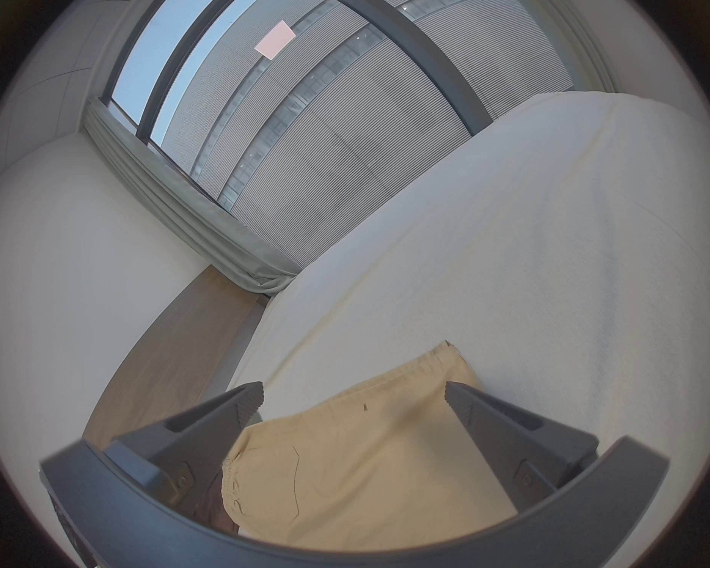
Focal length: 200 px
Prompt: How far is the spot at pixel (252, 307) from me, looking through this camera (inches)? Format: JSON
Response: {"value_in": 44.9}

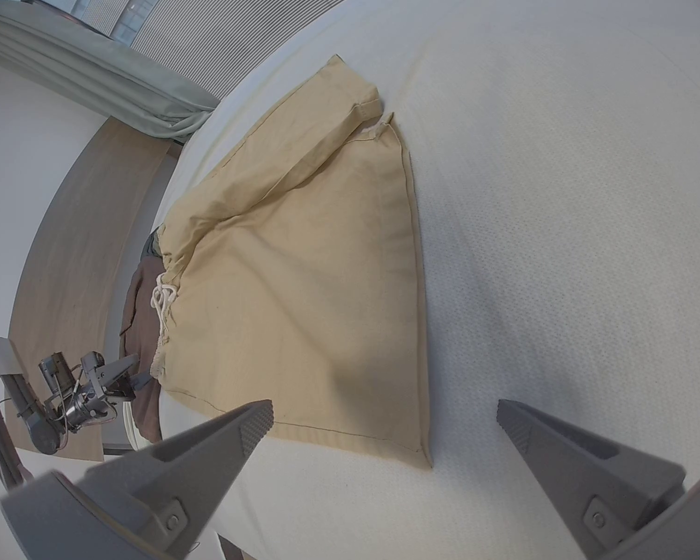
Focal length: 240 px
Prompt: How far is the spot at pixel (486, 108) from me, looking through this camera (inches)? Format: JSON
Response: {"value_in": 5.0}

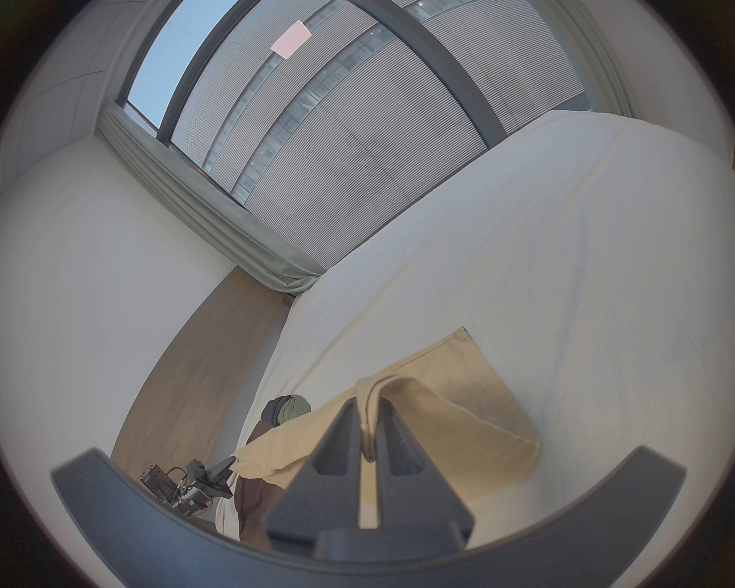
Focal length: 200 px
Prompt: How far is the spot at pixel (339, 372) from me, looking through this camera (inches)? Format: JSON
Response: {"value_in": 19.9}

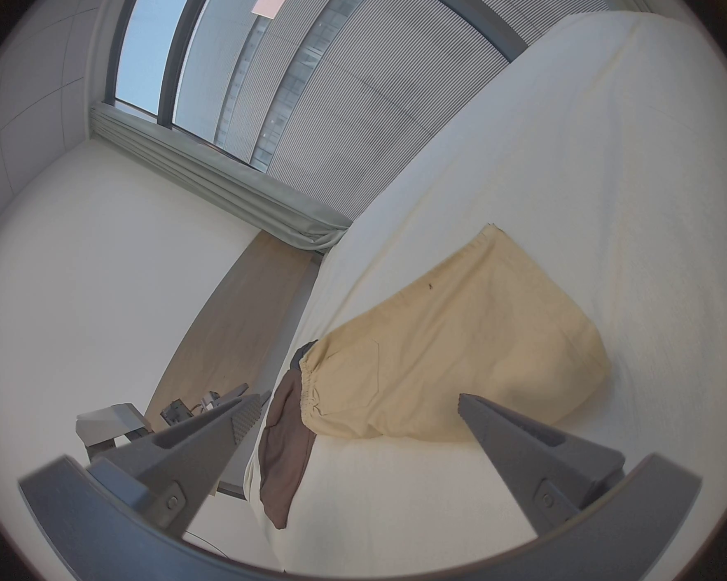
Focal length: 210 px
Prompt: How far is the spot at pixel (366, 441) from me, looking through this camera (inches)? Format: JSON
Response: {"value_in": 11.2}

